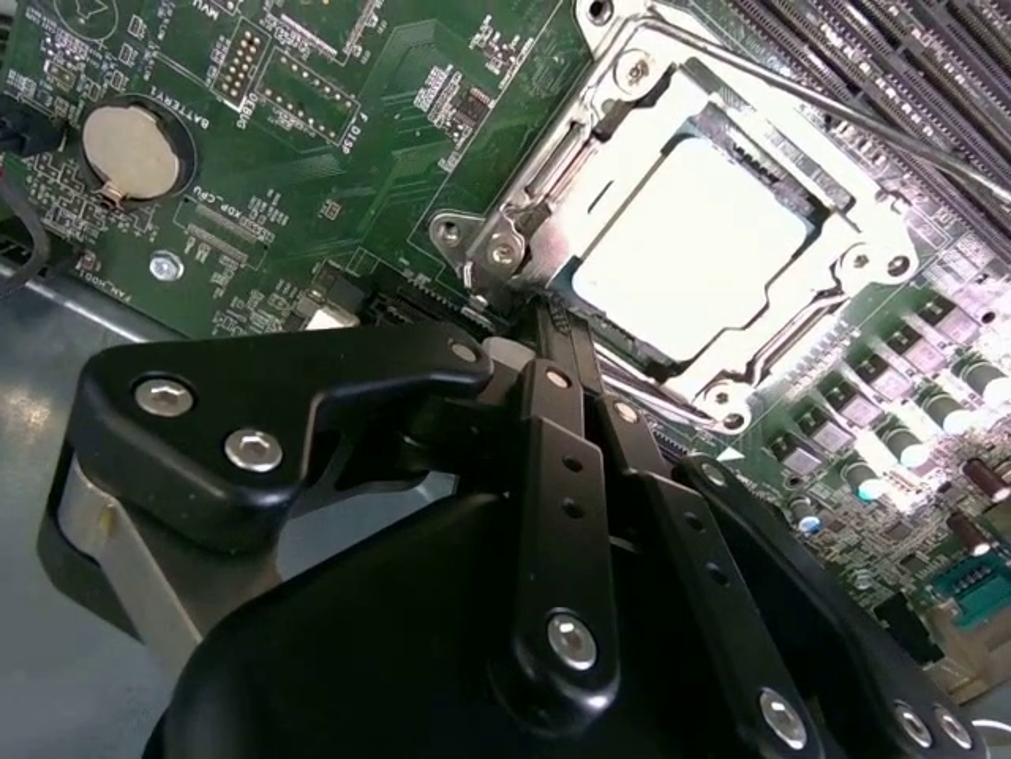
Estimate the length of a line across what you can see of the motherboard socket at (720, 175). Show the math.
Physical size ≈ 6.1 cm
Edges: (618, 326), (777, 92)
Size in the image = √((777 − 618)² + (326 − 92)²) = 283 px
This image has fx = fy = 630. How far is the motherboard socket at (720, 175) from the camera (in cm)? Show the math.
Distance from the camera = focal length × physical size ÷ size in the image = 630 × 6.1 ÷ 283 = 13.6 cm
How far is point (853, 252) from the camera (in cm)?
14.5
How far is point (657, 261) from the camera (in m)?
0.14
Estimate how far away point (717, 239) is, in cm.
14.2
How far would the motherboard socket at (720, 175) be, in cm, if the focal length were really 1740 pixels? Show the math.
Distance from the camera = focal length × physical size ÷ size in the image = 1740 × 6.1 ÷ 283 = 37.5 cm
